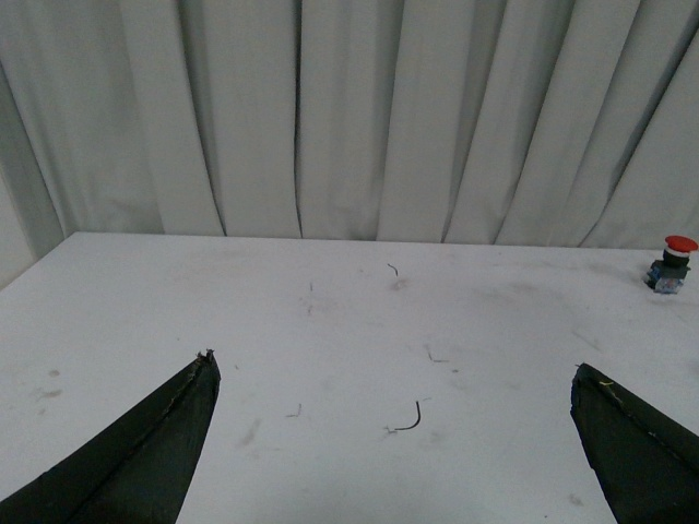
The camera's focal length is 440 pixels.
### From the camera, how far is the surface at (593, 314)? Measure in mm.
Seen from the camera, the surface at (593, 314) lies at a depth of 556 millimeters.

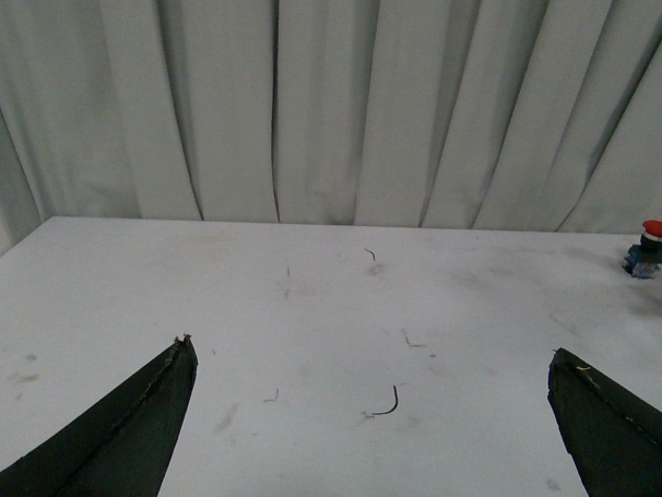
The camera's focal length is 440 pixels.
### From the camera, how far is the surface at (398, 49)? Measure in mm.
Seen from the camera, the surface at (398, 49) lies at a depth of 531 millimeters.

